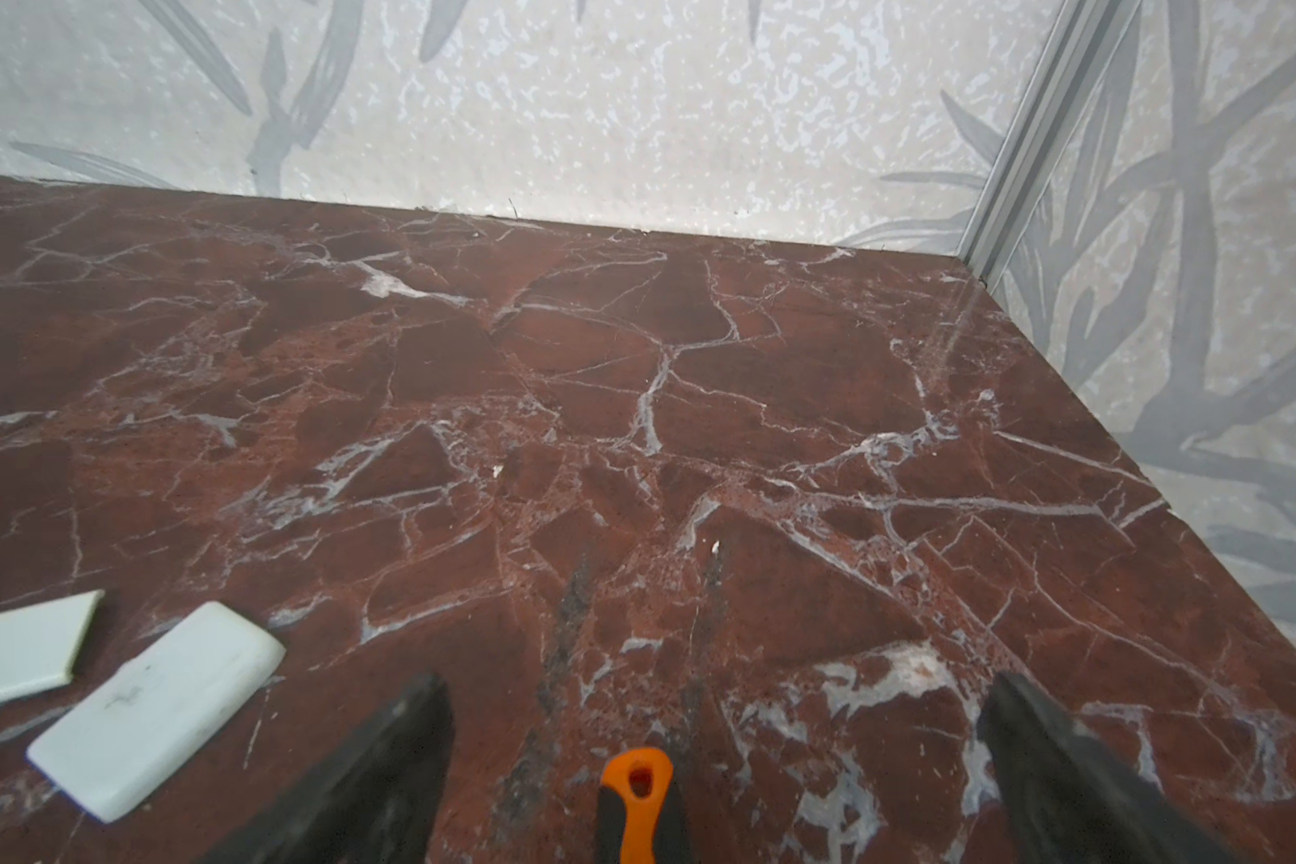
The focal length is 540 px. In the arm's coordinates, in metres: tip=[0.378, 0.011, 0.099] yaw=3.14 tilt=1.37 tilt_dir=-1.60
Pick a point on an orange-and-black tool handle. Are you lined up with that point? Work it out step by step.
Orange-and-black tool handle: pixel (638, 794)
Spot straight below the gripper: (673, 832)
Offset right in the image ≈ -0.010 m
Offset up in the image ≈ 0.009 m
Image right, in the arm's axes = (cos(yaw), sin(yaw)) = (cos(3.14), sin(3.14)) = (-1.000, 0.002)
Image up, in the arm's axes = (-sin(yaw), cos(yaw)) = (-0.002, -1.000)
Move = offset right × image right + offset up × image up = -0.010 × (-1.000, 0.002) + 0.009 × (-0.002, -1.000) = (0.010, -0.009) m
New position = tip + move = (0.378, 0.011) + (0.010, -0.009) = (0.388, 0.002) m
Length of the move = √(0.010² + (-0.009)²) = 0.013 m
Lined up (within 0.02 m)? 0.013 < 0.02, so yes
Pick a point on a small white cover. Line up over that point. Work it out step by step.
Small white cover: pixel (159, 707)
Spot straight below the gripper: (673, 832)
Offset right in the image ≈ -0.150 m
Offset up in the image ≈ 0.029 m
Image right, in the arm's axes = (cos(yaw), sin(yaw)) = (cos(3.14), sin(3.14)) = (-1.000, 0.002)
Image up, in the arm's axes = (-sin(yaw), cos(yaw)) = (-0.002, -1.000)
Move = offset right × image right + offset up × image up = -0.150 × (-1.000, 0.002) + 0.029 × (-0.002, -1.000) = (0.150, -0.029) m
New position = tip + move = (0.378, 0.011) + (0.150, -0.029) = (0.528, -0.018) m
Length of the move = √(0.150² + (-0.029)²) = 0.153 m
Lined up to begin with (within 0.02 m)? 0.153 ≥ 0.02, so no
